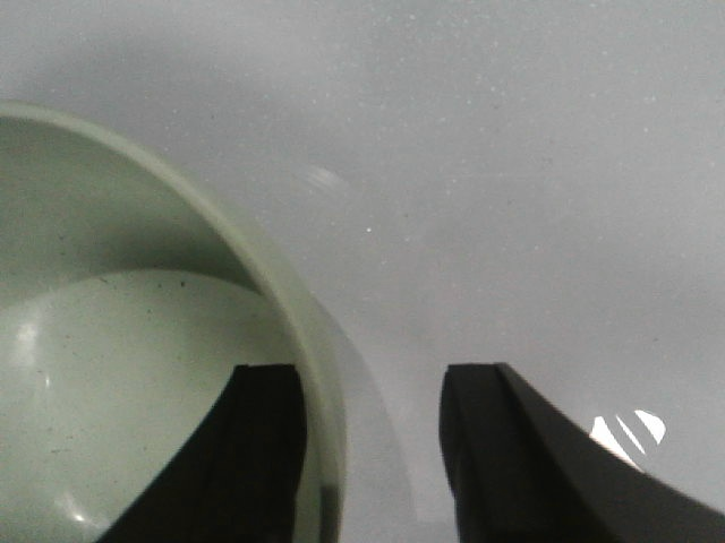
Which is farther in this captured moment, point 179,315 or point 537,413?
point 179,315

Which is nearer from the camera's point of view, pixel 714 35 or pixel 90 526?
pixel 714 35

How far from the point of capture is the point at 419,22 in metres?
0.141

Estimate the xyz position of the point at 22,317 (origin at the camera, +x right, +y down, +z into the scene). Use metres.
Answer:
(-0.093, 0.016, 0.156)

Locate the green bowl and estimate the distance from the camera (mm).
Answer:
[113,339], 158 mm

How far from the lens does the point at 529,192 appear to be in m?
0.138

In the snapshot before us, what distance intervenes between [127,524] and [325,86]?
112 millimetres

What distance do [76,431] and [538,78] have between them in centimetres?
15.6

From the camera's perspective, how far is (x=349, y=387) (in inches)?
6.05

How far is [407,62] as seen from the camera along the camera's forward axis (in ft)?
0.467

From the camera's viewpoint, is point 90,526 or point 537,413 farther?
point 90,526

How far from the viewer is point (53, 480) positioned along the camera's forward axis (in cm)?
15.7

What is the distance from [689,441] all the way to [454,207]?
0.080 metres

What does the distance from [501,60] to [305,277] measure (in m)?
0.075

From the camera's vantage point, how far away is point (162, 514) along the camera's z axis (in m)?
0.073

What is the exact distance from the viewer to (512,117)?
138 millimetres

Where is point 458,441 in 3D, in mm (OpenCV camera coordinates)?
(17, 31, 96)

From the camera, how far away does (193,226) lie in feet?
0.468
